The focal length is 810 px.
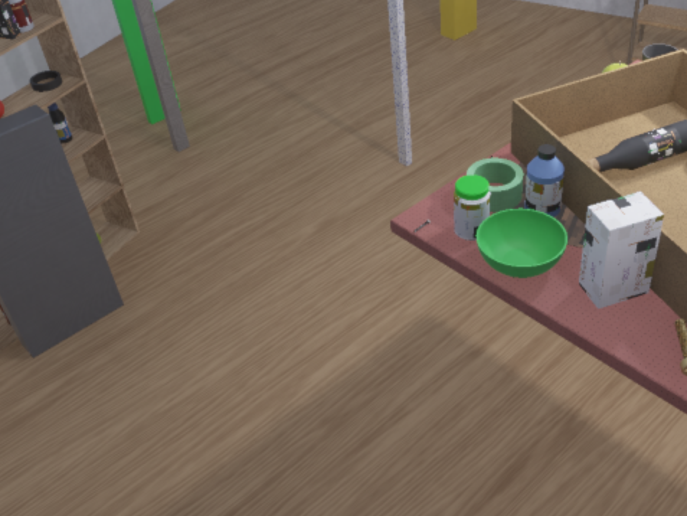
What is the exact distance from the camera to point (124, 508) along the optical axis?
7.055ft

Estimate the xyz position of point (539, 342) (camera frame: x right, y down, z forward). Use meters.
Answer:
(0.592, 0.255, 2.417)

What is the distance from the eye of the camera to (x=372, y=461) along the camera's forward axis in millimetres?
2168

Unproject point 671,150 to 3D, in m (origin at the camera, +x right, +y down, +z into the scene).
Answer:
(0.620, -0.203, 1.490)

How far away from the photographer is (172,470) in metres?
2.221

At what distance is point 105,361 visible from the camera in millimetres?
2553

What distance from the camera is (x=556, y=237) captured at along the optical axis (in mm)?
1342

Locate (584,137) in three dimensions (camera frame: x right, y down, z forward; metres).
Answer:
(0.486, -0.243, 1.606)

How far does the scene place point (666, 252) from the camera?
1.204 m

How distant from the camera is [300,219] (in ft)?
9.791

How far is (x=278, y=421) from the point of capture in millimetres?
2304

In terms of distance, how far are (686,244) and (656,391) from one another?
1.041ft

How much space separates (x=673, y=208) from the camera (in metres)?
1.414
